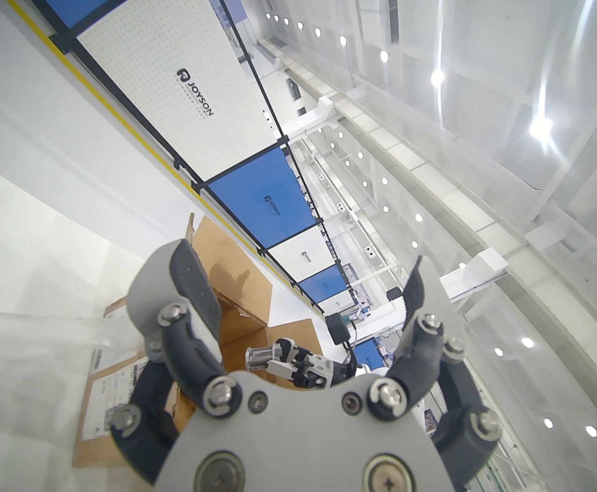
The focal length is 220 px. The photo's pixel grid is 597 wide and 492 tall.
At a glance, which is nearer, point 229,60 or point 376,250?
point 229,60

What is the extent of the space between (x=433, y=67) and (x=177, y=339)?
21.930ft

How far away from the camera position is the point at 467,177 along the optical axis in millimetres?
5327

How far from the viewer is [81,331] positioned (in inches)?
11.62

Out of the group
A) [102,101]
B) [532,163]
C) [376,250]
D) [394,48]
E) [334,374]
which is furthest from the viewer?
[376,250]

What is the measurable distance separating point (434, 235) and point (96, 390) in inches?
291.03

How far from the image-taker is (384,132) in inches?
264.83

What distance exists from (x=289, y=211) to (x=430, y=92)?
483.9 centimetres

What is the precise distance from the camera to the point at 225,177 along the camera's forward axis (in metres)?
2.488

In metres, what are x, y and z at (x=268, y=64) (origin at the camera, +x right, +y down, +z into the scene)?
(-1.346, -6.676, 7.917)

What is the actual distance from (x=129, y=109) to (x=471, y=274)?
6450 mm

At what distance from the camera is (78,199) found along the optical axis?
3.469ft

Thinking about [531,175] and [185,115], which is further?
[531,175]

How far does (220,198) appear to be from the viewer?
2.675 m

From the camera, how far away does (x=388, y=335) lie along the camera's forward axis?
6.920 metres

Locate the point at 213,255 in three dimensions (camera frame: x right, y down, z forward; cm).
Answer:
(-18.1, 1.9, 44.2)

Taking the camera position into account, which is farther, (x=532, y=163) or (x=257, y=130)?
(x=532, y=163)

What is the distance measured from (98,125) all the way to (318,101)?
753.5cm

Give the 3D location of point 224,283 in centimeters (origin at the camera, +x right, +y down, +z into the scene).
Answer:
(-16.5, 7.8, 45.8)

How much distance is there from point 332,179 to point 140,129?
278.48 inches

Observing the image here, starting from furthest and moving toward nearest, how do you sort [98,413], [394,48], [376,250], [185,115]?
[376,250], [394,48], [185,115], [98,413]

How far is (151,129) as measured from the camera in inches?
75.26

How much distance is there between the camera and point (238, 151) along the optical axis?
7.596 feet
